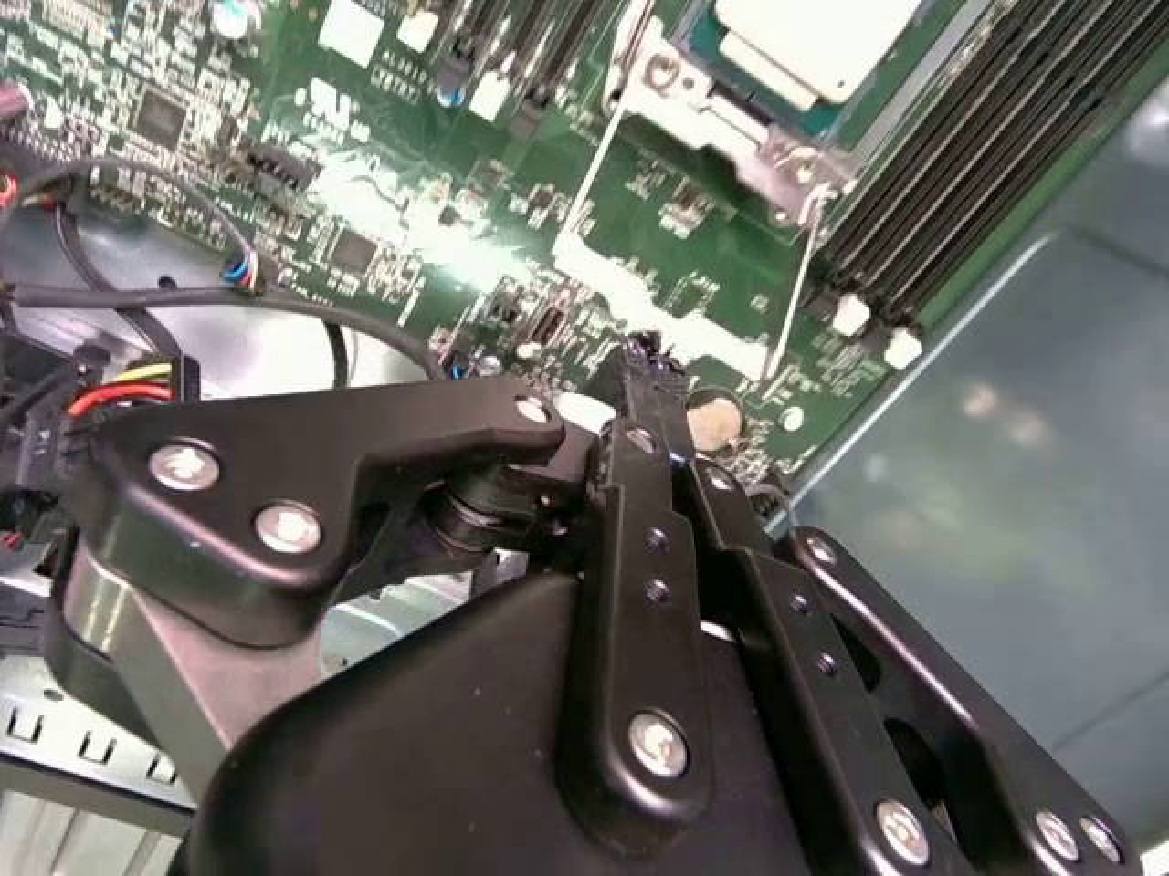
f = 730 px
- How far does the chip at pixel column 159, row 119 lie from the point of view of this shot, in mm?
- 191 millimeters
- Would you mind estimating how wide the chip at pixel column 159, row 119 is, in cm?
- 1.1 centimeters
